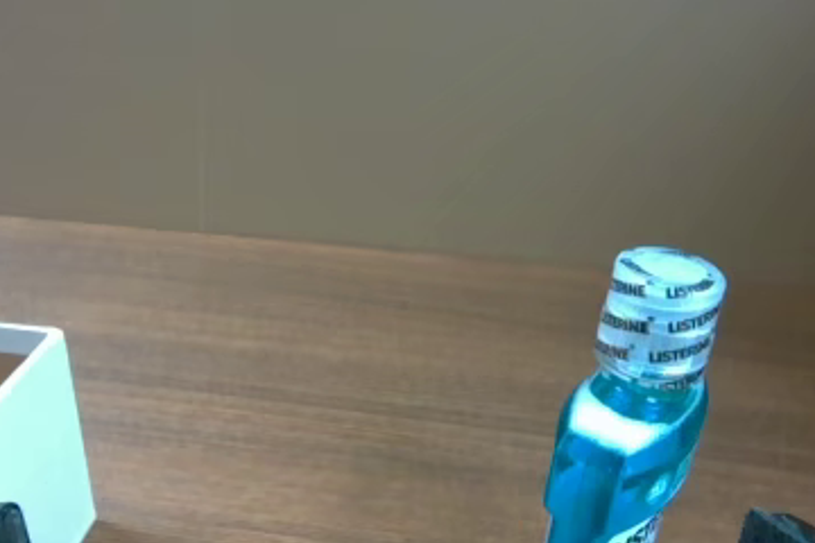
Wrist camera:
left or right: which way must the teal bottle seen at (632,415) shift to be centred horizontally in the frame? left
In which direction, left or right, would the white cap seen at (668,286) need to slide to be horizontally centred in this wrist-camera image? left
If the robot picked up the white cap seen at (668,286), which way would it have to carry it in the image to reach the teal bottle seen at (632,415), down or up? down
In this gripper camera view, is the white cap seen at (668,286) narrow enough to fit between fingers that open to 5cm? yes
